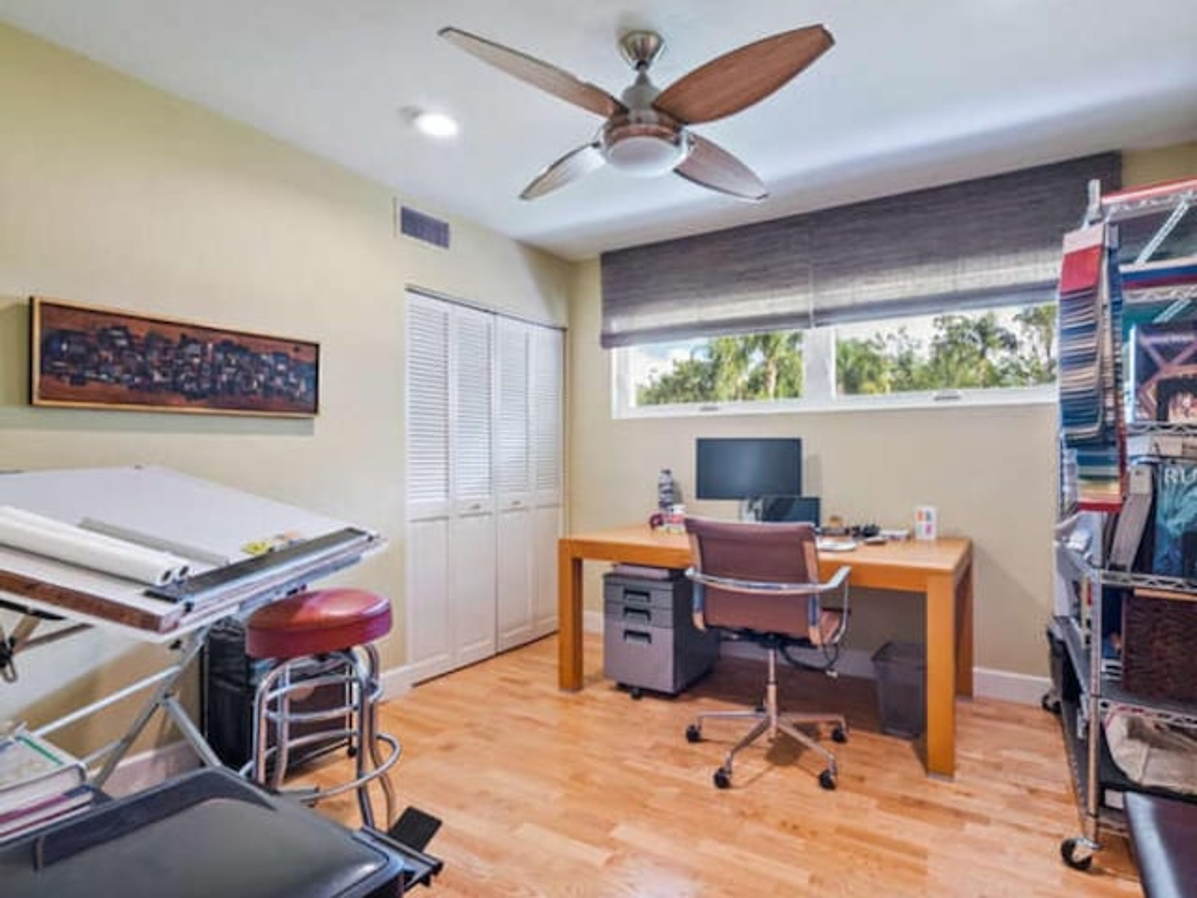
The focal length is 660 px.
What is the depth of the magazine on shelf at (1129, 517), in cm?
187.5
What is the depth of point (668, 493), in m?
3.771
